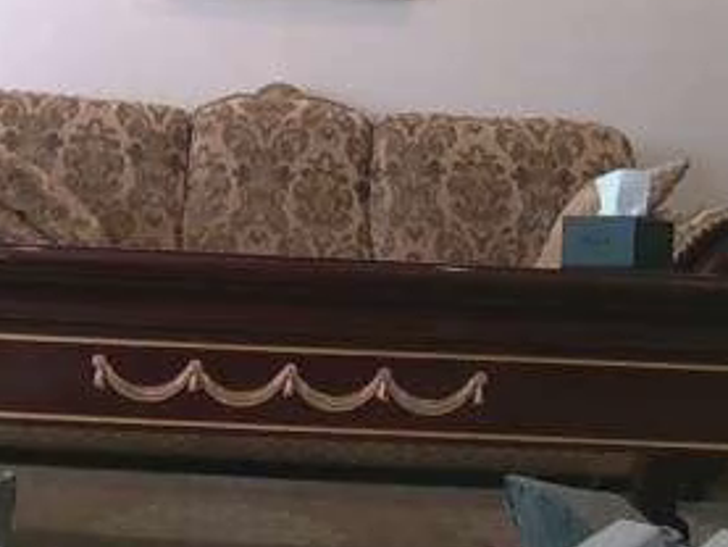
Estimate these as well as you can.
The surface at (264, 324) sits 117.8 centimeters from the camera.
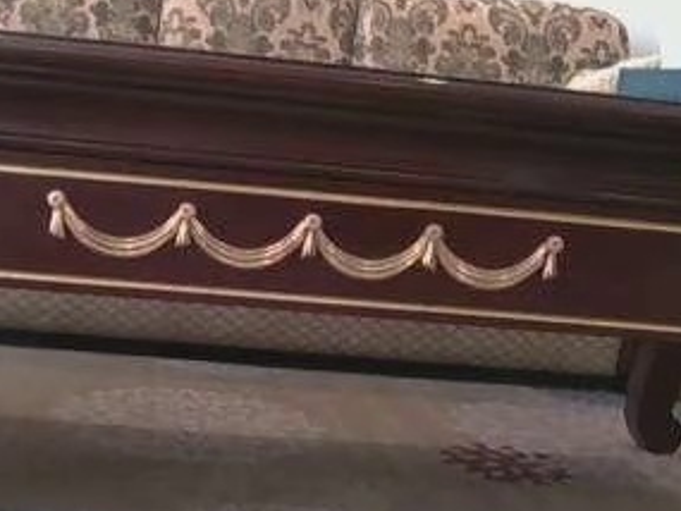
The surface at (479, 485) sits 135.1 centimeters from the camera.
